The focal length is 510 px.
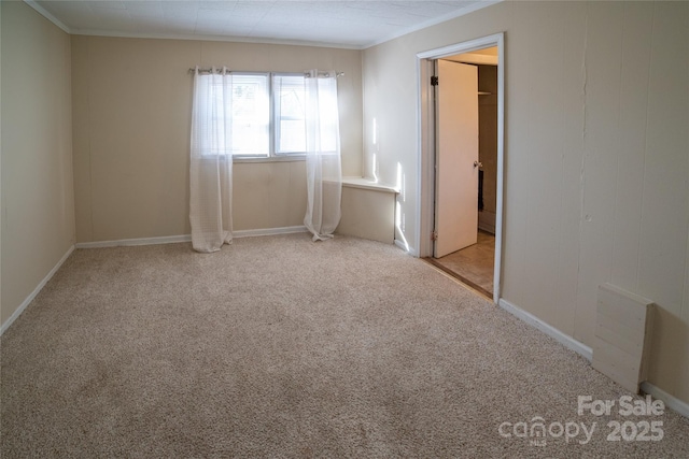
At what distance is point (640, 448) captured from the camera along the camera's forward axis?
7.01 feet

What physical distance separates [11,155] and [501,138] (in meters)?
3.42

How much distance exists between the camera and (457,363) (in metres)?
2.88

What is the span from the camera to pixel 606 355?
271cm

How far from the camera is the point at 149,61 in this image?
5.40 meters

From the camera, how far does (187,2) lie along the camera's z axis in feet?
13.2

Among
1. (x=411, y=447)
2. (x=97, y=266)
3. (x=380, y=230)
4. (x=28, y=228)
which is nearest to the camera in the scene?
(x=411, y=447)

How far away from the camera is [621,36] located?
2596 millimetres

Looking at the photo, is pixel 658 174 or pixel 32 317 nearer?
pixel 658 174

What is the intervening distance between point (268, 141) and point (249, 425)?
163 inches

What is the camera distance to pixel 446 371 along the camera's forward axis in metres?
2.80

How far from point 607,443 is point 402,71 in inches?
156

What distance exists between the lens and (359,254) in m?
5.24

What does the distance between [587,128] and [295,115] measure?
3741 mm

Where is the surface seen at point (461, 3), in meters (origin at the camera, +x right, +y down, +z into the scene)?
(0.89, -1.73, 3.90)

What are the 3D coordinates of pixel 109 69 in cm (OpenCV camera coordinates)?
(-245, -167, 530)

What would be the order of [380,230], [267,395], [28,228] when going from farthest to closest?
[380,230]
[28,228]
[267,395]

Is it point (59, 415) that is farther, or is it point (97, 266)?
point (97, 266)

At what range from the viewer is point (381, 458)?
207cm

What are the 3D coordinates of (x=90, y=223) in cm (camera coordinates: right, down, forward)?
(-273, -7, 547)

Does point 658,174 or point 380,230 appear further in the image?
point 380,230

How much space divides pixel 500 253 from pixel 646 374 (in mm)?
1363

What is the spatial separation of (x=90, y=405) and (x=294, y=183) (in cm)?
397
